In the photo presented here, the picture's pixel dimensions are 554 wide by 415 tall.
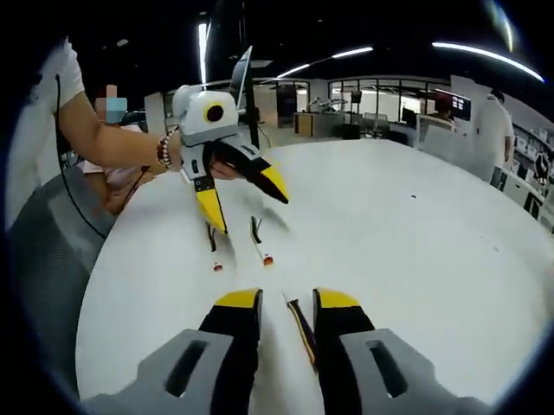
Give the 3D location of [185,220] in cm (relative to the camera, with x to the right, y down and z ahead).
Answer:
(-15.7, 1.6, 26.4)

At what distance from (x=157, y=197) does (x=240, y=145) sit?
0.273m

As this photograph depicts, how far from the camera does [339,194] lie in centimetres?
31.3

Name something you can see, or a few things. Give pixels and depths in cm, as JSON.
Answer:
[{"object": "table", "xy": [415, 225], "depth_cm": 22.3}]

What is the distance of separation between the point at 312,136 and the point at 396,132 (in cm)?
224.6

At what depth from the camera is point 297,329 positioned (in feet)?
0.403

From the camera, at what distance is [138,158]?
0.739 ft

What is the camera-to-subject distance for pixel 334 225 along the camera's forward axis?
0.785 feet

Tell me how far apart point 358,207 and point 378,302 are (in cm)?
16.7

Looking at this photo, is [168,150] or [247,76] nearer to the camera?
[168,150]

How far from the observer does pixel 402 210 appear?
0.848ft

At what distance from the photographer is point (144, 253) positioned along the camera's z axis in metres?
0.198

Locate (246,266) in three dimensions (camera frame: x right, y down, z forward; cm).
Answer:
(-3.9, 5.9, 18.5)

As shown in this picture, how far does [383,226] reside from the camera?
0.228 metres

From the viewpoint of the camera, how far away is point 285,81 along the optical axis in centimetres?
518.8

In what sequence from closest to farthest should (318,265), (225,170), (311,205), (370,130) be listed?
(318,265), (225,170), (311,205), (370,130)

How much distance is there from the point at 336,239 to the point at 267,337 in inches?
5.43
